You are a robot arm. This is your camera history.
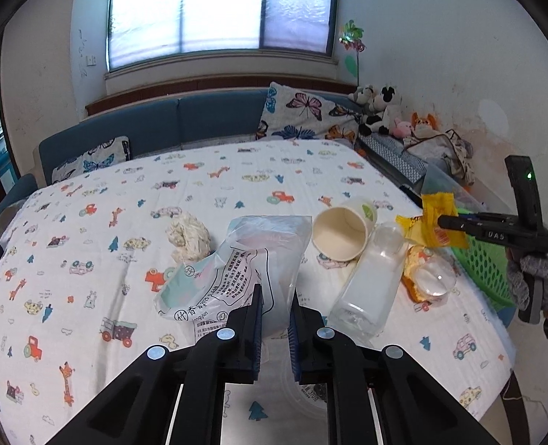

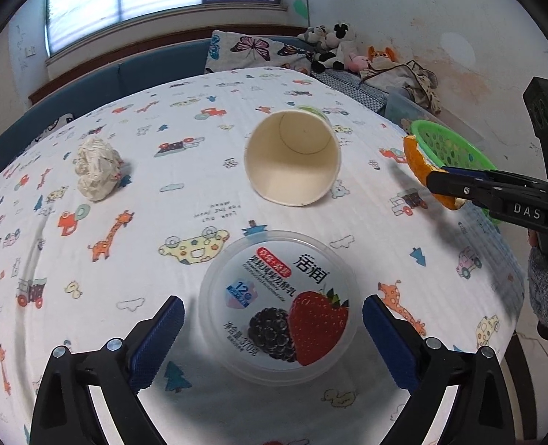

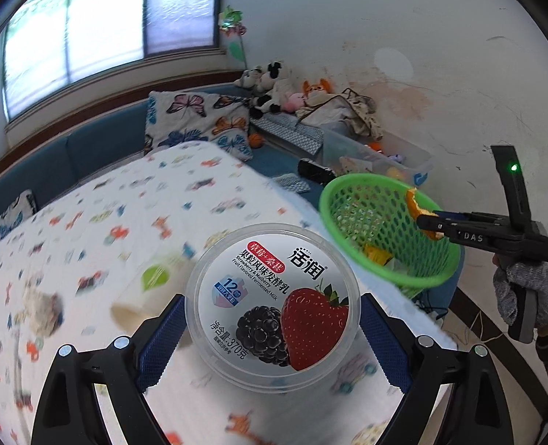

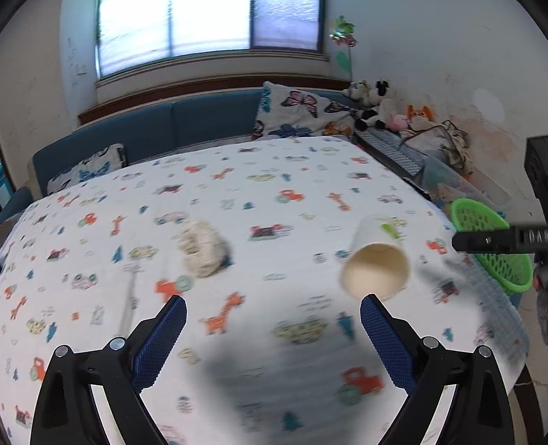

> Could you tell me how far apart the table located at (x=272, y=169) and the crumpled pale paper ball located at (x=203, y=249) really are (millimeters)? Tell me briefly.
Estimated: 264 mm.
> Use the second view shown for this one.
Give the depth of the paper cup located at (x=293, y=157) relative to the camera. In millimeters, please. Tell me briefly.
179 mm from the camera.
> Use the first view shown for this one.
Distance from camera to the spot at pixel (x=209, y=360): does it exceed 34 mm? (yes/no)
yes
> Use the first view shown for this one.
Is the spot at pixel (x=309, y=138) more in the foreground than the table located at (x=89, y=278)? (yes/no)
no
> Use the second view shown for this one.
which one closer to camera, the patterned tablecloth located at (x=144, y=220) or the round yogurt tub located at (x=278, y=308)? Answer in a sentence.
The round yogurt tub is nearer.
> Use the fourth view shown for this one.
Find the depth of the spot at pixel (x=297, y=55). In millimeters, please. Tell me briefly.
About 1597 mm from the camera.
